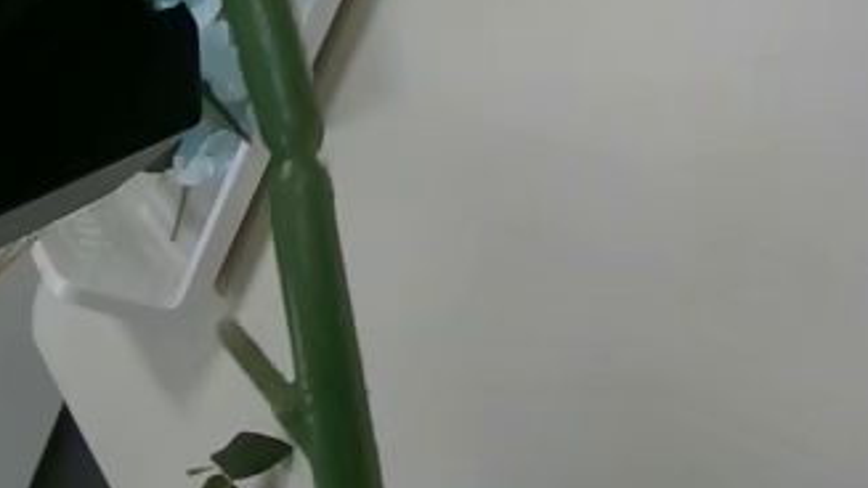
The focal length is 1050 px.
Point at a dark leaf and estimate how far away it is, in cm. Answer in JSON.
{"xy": [242, 457], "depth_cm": 68.1}
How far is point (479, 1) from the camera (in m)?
0.654
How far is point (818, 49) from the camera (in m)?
0.460
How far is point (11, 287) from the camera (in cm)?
258.1
